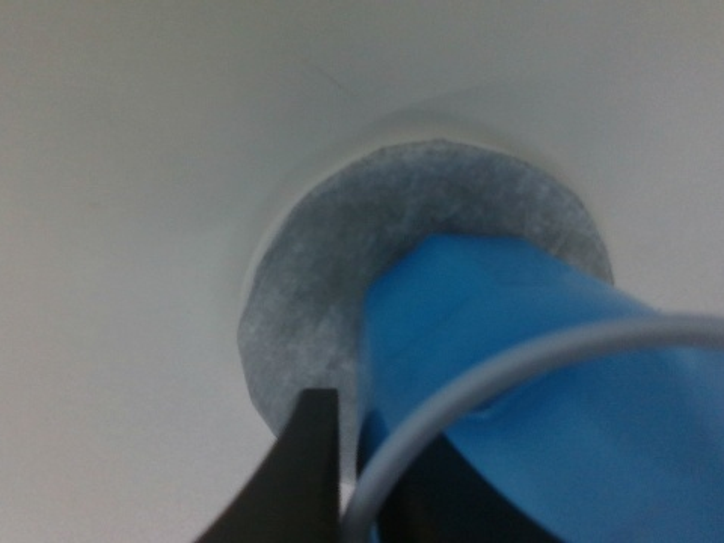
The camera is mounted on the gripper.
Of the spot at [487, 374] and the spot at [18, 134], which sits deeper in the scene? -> spot at [487, 374]
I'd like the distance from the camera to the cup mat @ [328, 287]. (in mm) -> 148
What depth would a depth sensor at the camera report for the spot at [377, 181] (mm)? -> 142
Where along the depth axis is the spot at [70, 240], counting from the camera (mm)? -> 141
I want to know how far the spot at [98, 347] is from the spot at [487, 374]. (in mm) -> 88
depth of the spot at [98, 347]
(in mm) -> 149
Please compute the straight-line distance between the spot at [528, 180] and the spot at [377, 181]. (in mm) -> 32
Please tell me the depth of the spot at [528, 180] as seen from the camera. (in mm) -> 145
